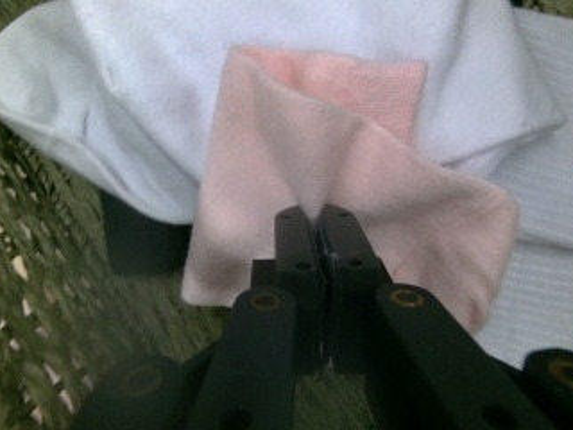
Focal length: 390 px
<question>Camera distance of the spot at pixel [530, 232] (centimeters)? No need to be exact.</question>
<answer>12cm</answer>
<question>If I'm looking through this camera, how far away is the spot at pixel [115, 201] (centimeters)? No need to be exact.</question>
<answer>14cm</answer>
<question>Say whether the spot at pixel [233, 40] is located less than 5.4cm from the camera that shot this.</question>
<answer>No</answer>
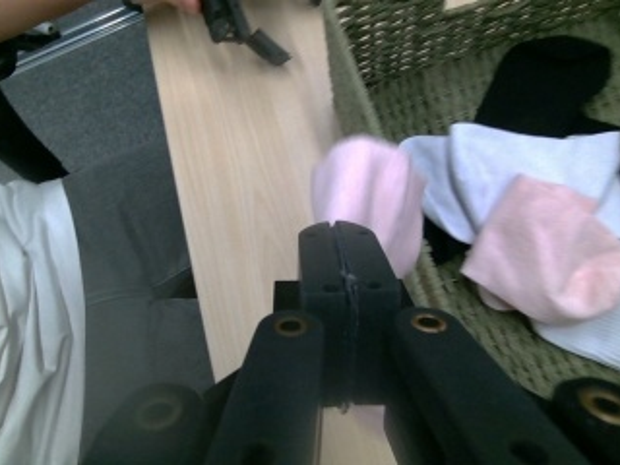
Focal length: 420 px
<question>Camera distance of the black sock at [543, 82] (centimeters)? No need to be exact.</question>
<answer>35cm</answer>
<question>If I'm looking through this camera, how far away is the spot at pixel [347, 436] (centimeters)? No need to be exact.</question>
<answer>31cm</answer>
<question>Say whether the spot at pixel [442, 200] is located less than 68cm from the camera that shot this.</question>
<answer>Yes</answer>
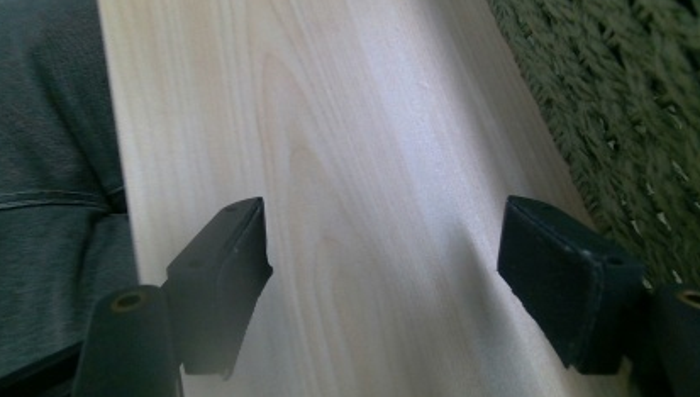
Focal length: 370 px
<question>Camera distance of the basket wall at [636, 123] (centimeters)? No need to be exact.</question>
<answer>9cm</answer>
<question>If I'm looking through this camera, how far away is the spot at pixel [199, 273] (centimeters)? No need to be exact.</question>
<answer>7cm</answer>
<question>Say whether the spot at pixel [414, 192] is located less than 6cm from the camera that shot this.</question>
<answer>No</answer>
